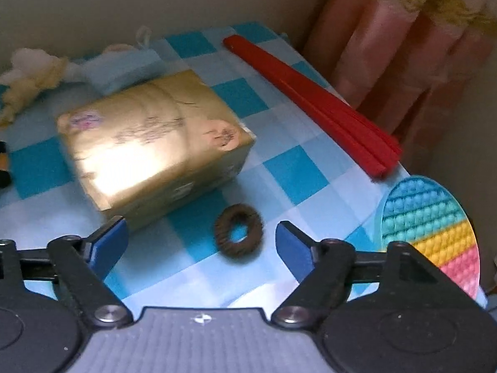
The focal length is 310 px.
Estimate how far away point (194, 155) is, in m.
0.220
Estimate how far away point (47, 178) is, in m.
0.251
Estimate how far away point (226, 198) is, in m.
0.275
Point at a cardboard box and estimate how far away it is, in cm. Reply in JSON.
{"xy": [161, 142], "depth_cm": 22.1}
